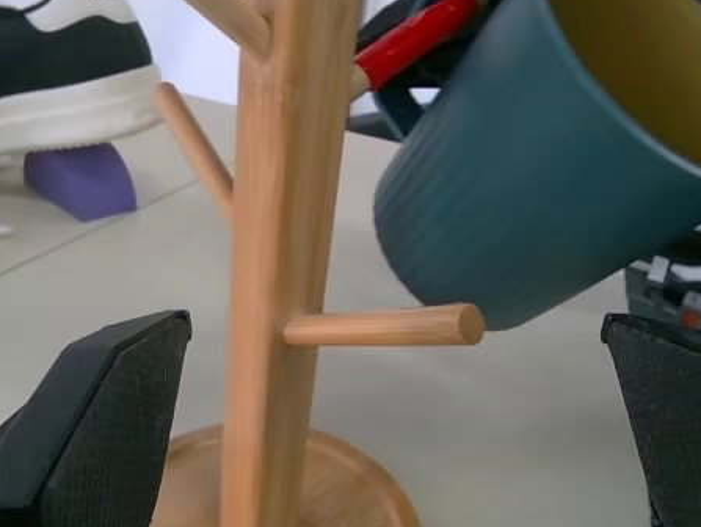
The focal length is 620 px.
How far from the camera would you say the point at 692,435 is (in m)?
0.076

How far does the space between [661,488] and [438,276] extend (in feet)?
0.376

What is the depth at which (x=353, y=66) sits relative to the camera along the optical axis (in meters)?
0.161

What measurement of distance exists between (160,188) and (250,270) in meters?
0.400

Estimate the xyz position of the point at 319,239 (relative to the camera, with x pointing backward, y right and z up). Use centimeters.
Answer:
(-16.5, -0.8, 0.6)

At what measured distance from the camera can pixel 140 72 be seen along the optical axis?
439mm

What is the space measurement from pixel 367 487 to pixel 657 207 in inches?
6.55

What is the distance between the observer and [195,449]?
0.260 m

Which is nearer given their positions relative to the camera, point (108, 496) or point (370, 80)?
point (108, 496)

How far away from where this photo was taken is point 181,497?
23.8 centimetres

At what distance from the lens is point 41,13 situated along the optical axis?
1.314ft

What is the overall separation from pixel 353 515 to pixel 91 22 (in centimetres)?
35.6

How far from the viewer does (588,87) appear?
5.28 inches

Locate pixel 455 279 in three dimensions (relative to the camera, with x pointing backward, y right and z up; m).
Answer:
(-0.190, 0.032, -0.005)

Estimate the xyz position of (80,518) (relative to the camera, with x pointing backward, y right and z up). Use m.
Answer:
(-0.063, -0.028, -0.027)

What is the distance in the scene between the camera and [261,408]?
7.11 inches

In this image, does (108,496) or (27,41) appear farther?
(27,41)

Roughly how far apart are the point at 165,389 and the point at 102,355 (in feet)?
0.059

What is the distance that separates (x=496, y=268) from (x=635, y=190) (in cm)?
4.7

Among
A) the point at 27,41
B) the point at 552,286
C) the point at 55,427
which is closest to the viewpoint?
the point at 55,427

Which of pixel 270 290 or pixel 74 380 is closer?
pixel 74 380

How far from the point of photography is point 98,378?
70 mm

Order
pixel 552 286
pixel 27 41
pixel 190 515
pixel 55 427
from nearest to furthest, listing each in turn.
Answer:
pixel 55 427, pixel 552 286, pixel 190 515, pixel 27 41
